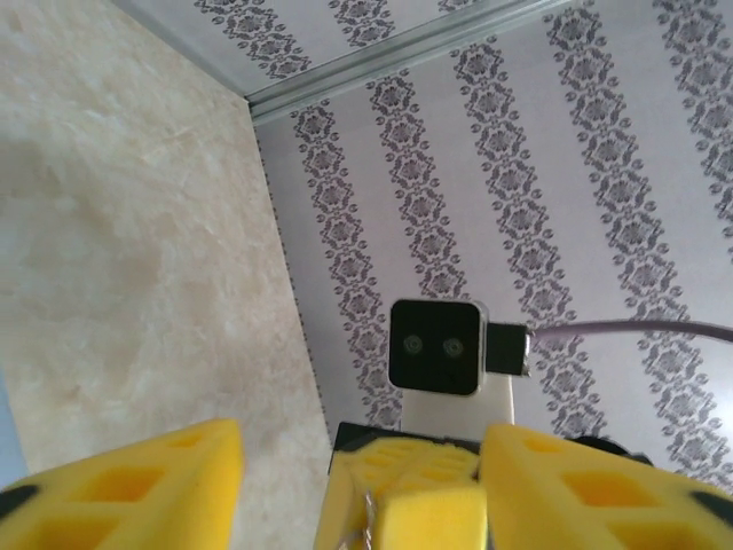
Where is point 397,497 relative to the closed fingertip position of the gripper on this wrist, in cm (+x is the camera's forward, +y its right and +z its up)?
(2.0, 0.9, -2.1)

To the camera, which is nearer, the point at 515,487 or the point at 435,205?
the point at 515,487

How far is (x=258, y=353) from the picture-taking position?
0.51 m

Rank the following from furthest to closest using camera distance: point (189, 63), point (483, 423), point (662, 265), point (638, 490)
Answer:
point (662, 265), point (189, 63), point (483, 423), point (638, 490)

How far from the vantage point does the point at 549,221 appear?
2.109ft

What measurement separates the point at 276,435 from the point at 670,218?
583 millimetres

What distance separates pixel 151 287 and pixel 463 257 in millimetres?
446

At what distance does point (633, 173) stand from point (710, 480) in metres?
0.42

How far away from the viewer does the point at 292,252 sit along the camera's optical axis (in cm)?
73.8

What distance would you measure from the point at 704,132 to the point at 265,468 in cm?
69.1

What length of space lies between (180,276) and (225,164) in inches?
7.75

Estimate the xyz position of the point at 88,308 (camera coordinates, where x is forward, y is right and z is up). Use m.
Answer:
(0.309, -0.187, -0.021)

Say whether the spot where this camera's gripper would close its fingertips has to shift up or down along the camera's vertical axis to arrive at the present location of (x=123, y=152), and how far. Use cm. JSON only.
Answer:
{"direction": "up", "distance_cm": 14.1}

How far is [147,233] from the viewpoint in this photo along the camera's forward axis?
38.6 cm

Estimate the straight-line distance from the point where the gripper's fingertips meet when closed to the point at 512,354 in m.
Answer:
0.12

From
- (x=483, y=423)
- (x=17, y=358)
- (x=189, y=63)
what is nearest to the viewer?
(x=483, y=423)

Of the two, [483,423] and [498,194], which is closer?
[483,423]

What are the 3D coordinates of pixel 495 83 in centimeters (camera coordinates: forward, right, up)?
(66.0, 20.1, 28.8)

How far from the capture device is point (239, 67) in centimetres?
64.4

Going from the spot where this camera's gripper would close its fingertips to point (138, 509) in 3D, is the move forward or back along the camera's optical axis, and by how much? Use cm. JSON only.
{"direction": "back", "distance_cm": 3.4}

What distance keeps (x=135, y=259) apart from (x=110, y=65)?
179 mm

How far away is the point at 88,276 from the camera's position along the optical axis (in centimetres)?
31.6

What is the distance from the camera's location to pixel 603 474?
0.07 metres

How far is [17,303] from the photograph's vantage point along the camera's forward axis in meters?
0.26

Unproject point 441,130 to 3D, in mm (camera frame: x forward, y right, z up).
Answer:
(680, 125, 225)

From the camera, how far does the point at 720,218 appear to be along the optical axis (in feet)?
1.93

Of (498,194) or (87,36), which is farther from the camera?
(498,194)
